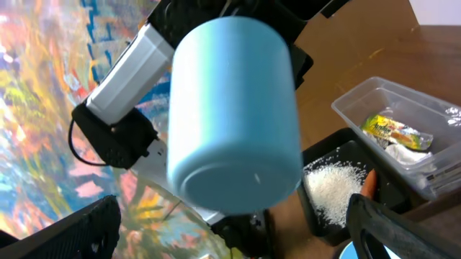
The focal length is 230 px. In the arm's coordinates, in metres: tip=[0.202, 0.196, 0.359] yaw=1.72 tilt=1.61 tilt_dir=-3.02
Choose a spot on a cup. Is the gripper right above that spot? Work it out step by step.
Cup: pixel (234, 115)
Spot straight below the gripper: (227, 214)
Error right in the image ≈ 0.027 m
Error up in the image ≈ 0.009 m
Image right, in the arm's axes = (cos(yaw), sin(yaw)) = (cos(1.72), sin(1.72)) = (-0.149, 0.989)
Image up, in the arm's axes = (-sin(yaw), cos(yaw)) = (-0.989, -0.149)
Move = error right × image right + error up × image up = 0.027 × (-0.149, 0.989) + 0.009 × (-0.989, -0.149) = (-0.013, 0.025) m
New position = tip + move = (0.202, 0.196) + (-0.013, 0.025) = (0.189, 0.221) m
Distance to move = √((-0.013)² + 0.025²) = 0.028 m
Lined up (within 0.02 m)? 0.028 ≥ 0.02, so no
